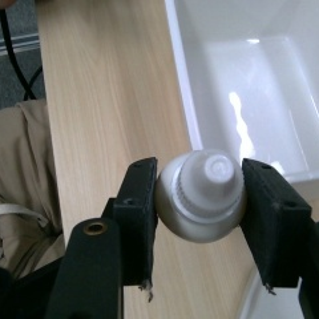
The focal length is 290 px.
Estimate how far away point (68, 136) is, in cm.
33.2
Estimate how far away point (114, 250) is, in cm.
6.2
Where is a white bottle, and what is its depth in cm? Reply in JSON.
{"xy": [202, 196], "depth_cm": 8.2}
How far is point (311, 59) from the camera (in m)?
0.34
